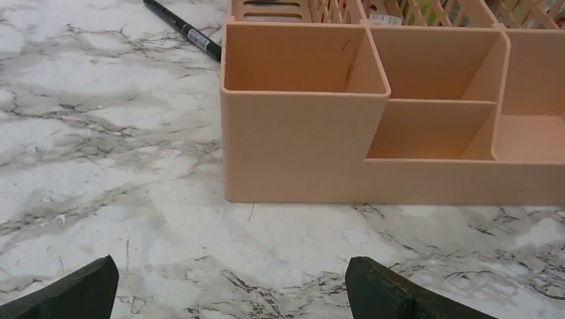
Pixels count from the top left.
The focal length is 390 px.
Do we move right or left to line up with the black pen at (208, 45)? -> Left, as far as I can tell.
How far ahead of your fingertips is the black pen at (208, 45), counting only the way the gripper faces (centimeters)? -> Still 25.7 cm.
